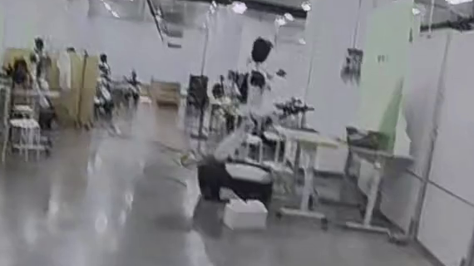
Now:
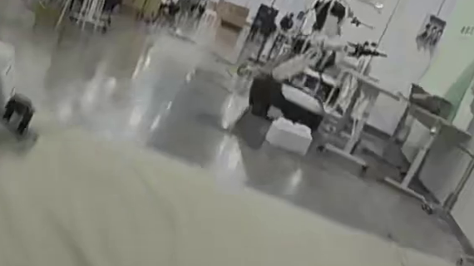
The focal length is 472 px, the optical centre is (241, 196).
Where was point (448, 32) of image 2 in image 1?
[367, 62]
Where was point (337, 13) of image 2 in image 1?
[257, 82]
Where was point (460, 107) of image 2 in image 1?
[396, 136]
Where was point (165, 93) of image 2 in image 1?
[121, 202]
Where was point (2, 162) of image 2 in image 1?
out of view
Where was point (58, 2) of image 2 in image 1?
out of view
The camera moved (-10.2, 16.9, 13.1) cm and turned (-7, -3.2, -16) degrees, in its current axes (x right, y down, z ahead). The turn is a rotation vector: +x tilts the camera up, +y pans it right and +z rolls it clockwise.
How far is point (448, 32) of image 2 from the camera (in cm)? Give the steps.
Match in image 1: (367, 62)
Lens distortion: too large to triangulate
Depth by eye ≈ 425.5 cm
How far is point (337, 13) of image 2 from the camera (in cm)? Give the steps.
Match in image 1: (257, 82)
Lens distortion: too large to triangulate
Depth by eye ≈ 396.9 cm
